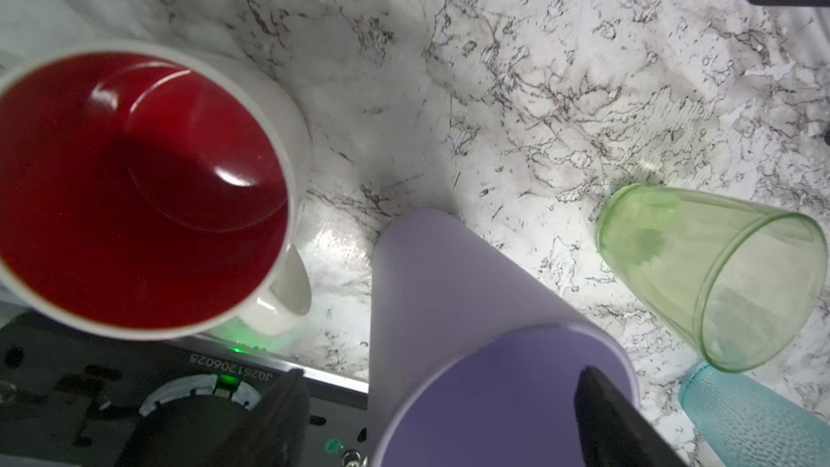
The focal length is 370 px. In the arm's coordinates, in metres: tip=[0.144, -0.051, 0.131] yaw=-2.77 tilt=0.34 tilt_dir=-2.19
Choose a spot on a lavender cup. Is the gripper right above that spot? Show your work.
Lavender cup: pixel (466, 299)
Going straight down, the gripper lands at: (428, 372)
Error right in the picture ≈ 0.017 m
Error up in the picture ≈ 0.008 m
Picture right, in the arm's axes = (cos(yaw), sin(yaw)) = (cos(-2.77), sin(-2.77)) = (-0.932, -0.363)
Picture up, in the arm's axes = (-sin(yaw), cos(yaw)) = (0.363, -0.932)
Move = error right × picture right + error up × picture up = 0.017 × (-0.932, -0.363) + 0.008 × (0.363, -0.932) = (-0.013, -0.014) m
Target = tip + move = (0.144, -0.051) + (-0.013, -0.014) = (0.131, -0.065) m
Length of the move = √((-0.013)² + (-0.014)²) = 0.019 m
Lined up (within 0.02 m)? 0.019 < 0.02, so yes
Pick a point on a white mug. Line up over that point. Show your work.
White mug: pixel (127, 186)
Going straight down, the gripper lands at: (428, 372)
Error right in the picture ≈ -0.109 m
Error up in the picture ≈ 0.029 m
Picture right, in the arm's axes = (cos(yaw), sin(yaw)) = (cos(-2.77), sin(-2.77)) = (-0.932, -0.363)
Picture up, in the arm's axes = (-sin(yaw), cos(yaw)) = (0.363, -0.932)
Move = error right × picture right + error up × picture up = -0.109 × (-0.932, -0.363) + 0.029 × (0.363, -0.932) = (0.112, 0.013) m
Target = tip + move = (0.144, -0.051) + (0.112, 0.013) = (0.256, -0.038) m
Length of the move = √(0.112² + 0.013²) = 0.113 m
Already lined up (within 0.02 m)? 0.113 ≥ 0.02, so no
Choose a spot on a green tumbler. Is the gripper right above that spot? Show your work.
Green tumbler: pixel (710, 265)
Going straight down, the gripper lands at: (428, 372)
Error right in the picture ≈ 0.148 m
Error up in the picture ≈ -0.009 m (measured parallel to the ground, though from here the point appears above the landing spot)
Picture right, in the arm's axes = (cos(yaw), sin(yaw)) = (cos(-2.77), sin(-2.77)) = (-0.932, -0.363)
Picture up, in the arm's axes = (-sin(yaw), cos(yaw)) = (0.363, -0.932)
Move = error right × picture right + error up × picture up = 0.148 × (-0.932, -0.363) + (-0.009) × (0.363, -0.932) = (-0.141, -0.045) m
Target = tip + move = (0.144, -0.051) + (-0.141, -0.045) = (0.003, -0.096) m
Length of the move = √((-0.141)² + (-0.045)²) = 0.148 m
Lined up (within 0.02 m)? 0.148 ≥ 0.02, so no
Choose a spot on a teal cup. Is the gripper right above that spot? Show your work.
Teal cup: pixel (768, 436)
Going straight down, the gripper lands at: (428, 372)
Error right in the picture ≈ 0.270 m
Error up in the picture ≈ -0.167 m
Picture right, in the arm's axes = (cos(yaw), sin(yaw)) = (cos(-2.77), sin(-2.77)) = (-0.932, -0.363)
Picture up, in the arm's axes = (-sin(yaw), cos(yaw)) = (0.363, -0.932)
Move = error right × picture right + error up × picture up = 0.270 × (-0.932, -0.363) + (-0.167) × (0.363, -0.932) = (-0.312, 0.058) m
Target = tip + move = (0.144, -0.051) + (-0.312, 0.058) = (-0.168, 0.007) m
Length of the move = √((-0.312)² + 0.058²) = 0.317 m
Lined up (within 0.02 m)? 0.317 ≥ 0.02, so no
